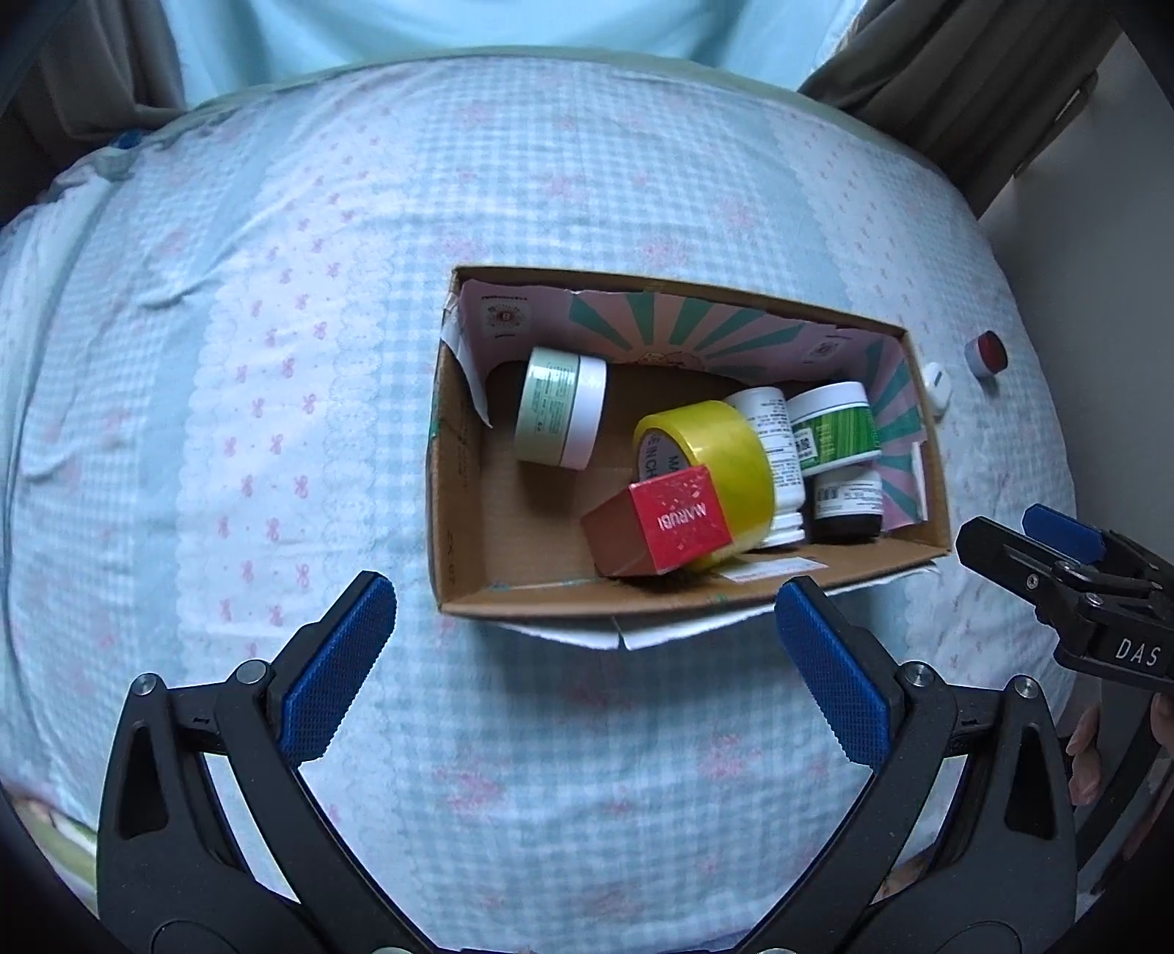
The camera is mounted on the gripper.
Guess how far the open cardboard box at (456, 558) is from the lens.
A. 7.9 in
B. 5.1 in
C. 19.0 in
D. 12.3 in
A
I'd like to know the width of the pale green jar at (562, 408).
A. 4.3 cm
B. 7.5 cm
A
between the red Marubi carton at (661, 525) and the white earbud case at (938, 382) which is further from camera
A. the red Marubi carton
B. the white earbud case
B
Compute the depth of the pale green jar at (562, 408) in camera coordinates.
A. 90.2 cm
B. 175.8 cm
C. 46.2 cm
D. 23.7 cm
D
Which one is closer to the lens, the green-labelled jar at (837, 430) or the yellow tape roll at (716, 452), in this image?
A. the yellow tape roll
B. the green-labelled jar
A
